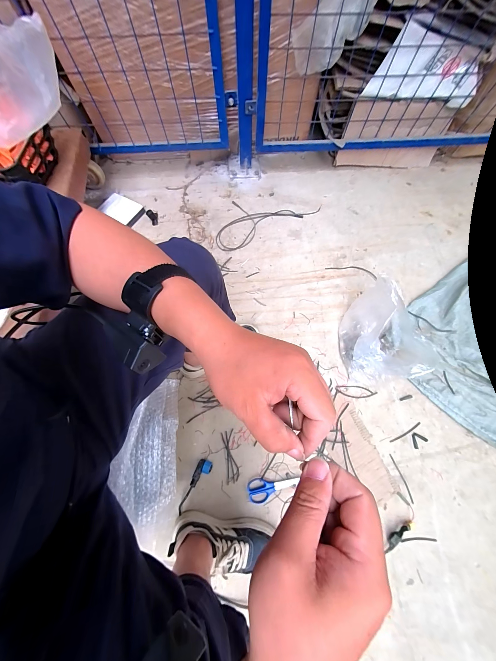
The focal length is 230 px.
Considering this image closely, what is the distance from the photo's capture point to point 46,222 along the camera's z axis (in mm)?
205

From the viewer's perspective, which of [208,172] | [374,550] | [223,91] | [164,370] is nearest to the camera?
[374,550]

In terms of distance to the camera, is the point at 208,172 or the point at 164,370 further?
the point at 208,172

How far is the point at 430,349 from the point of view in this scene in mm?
594

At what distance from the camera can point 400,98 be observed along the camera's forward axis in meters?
0.80

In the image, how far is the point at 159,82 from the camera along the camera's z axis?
2.654ft

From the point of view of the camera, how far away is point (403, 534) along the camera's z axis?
0.62 meters

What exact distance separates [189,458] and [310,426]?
0.63m

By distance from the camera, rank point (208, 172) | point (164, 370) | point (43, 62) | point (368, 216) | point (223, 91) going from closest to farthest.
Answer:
point (164, 370) < point (43, 62) < point (223, 91) < point (368, 216) < point (208, 172)

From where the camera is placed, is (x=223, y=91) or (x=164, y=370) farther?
(x=223, y=91)

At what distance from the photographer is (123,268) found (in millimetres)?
218

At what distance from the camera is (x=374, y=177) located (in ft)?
3.36

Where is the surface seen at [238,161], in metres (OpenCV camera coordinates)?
(-0.044, -0.777, 1.049)

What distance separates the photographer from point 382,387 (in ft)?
2.40

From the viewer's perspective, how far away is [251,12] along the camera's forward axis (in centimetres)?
65.2

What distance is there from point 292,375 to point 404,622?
87.8cm

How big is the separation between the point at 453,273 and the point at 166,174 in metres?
1.24

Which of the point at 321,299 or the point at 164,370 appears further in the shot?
the point at 321,299

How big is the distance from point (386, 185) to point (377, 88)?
33.9 centimetres

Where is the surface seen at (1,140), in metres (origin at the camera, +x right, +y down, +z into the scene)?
(-0.672, -0.518, 0.623)

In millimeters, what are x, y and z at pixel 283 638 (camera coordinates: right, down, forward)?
(18, 158, 118)

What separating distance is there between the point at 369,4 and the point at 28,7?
94.0cm

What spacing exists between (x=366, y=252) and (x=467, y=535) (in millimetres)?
907
